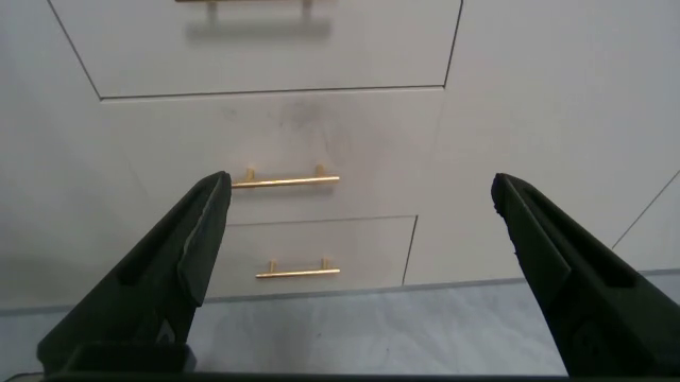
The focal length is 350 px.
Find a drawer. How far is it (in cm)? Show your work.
Pixel: (159, 47)
Endpoints: (75, 48), (451, 48)
Size in pixels = 451 - 75 = 376 px
Actual size ≈ 37.3 cm
Distance = focal length · actual size / size in pixels = 350 · 37.3 / 376 = 34.7 cm
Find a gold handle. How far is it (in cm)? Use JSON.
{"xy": [326, 271], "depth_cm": 58.3}
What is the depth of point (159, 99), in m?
0.374
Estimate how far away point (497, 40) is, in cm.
35.4
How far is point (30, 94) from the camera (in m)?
0.362
